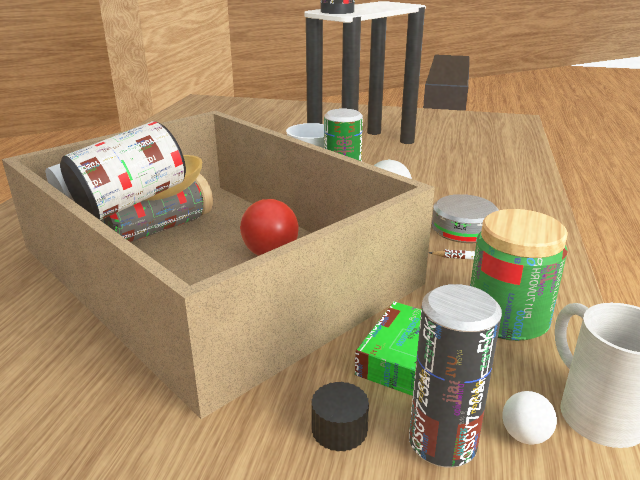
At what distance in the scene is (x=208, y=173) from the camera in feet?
2.869

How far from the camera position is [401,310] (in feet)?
1.848

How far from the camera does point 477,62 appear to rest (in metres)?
4.216

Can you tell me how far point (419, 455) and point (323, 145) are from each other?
503mm

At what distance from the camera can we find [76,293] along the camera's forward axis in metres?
0.631

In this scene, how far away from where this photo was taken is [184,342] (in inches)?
17.68

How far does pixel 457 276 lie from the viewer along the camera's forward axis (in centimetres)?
67.4

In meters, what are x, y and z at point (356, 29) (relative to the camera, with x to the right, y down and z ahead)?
(0.055, -0.320, 0.878)

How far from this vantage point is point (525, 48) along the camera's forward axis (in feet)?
14.305

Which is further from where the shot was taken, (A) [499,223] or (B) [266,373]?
(A) [499,223]

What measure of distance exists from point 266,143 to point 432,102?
1.569 meters

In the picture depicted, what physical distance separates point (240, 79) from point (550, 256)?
10.459ft

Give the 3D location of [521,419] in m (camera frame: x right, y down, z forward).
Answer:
(0.152, 0.135, 0.436)

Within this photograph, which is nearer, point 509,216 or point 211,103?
point 509,216

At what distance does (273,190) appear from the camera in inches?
31.35

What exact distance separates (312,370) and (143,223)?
12.45 inches

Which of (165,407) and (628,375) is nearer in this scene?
(628,375)
